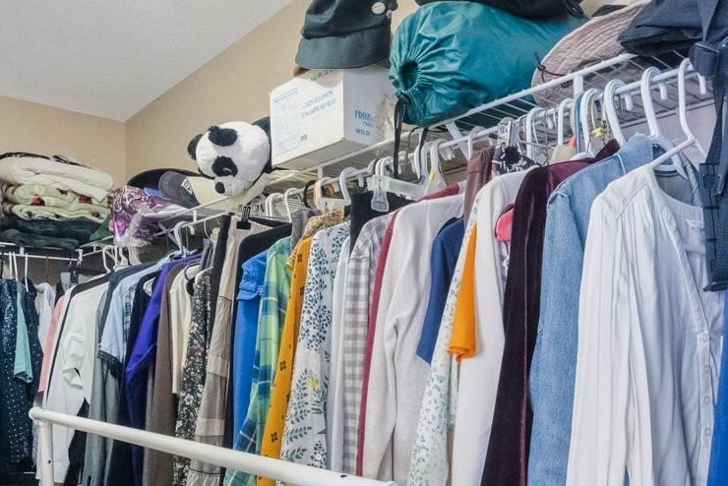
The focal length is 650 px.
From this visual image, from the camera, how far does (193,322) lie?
149 centimetres

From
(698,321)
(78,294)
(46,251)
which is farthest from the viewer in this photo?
(46,251)

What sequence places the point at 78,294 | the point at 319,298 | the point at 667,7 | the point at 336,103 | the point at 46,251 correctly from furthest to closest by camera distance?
the point at 46,251 > the point at 78,294 > the point at 336,103 > the point at 319,298 > the point at 667,7

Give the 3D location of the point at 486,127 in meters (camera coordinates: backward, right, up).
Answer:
(-1.42, 0.25, 0.23)

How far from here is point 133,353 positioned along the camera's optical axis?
1.72m

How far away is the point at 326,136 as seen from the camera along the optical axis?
159cm

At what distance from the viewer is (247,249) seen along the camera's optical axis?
1487 mm

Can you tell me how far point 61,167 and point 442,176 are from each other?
1974 mm

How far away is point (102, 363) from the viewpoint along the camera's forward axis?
1.89 meters

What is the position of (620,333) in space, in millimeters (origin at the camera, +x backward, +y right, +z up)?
(-757, 291, -108)

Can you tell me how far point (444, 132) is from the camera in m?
1.47

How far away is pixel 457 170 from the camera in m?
1.71

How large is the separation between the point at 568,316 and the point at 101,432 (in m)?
0.91

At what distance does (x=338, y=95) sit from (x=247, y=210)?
51cm

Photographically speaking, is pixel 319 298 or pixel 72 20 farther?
pixel 72 20

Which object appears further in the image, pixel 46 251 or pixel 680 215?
pixel 46 251

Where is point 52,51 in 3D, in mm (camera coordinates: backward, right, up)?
(-2718, -1275, 760)

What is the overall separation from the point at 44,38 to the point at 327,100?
160cm

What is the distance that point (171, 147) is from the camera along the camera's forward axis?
308 cm

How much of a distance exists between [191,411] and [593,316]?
973mm

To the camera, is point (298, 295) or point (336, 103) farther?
point (336, 103)

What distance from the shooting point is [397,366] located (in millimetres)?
1027

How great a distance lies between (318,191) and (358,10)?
44cm
